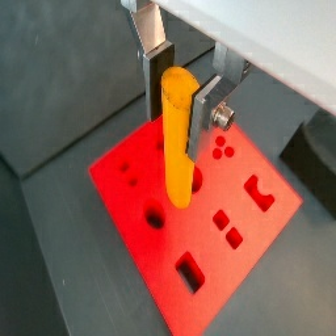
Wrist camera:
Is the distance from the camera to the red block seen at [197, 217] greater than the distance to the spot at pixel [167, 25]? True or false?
False
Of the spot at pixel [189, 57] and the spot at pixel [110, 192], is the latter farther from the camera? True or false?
False
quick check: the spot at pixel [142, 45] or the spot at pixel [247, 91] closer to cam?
spot at pixel [142, 45]
